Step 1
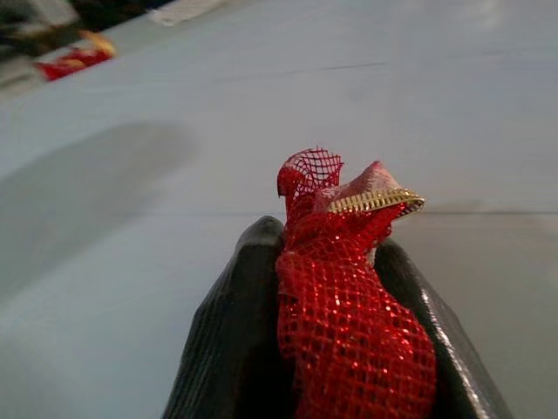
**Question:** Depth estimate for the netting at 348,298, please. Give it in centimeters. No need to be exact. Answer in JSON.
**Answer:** {"value_cm": 6}

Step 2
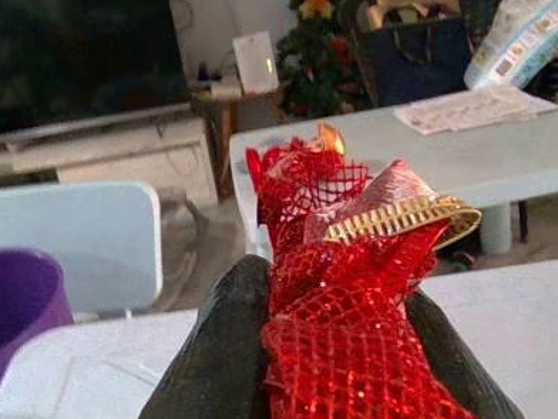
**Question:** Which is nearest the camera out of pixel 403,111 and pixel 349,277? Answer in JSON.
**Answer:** {"value": "pixel 349,277"}

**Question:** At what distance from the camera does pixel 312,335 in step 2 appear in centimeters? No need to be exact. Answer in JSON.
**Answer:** {"value_cm": 6}

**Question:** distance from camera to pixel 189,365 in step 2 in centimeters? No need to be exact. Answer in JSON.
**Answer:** {"value_cm": 6}

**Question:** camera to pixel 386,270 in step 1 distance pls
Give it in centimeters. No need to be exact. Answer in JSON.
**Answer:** {"value_cm": 7}

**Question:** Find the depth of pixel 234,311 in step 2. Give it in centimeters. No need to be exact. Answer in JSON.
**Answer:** {"value_cm": 7}

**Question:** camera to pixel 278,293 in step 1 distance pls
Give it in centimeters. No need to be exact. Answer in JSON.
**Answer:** {"value_cm": 6}

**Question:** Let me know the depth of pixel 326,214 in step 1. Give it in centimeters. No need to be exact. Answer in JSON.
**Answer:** {"value_cm": 7}

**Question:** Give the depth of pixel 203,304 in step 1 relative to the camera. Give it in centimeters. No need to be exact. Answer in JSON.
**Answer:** {"value_cm": 7}

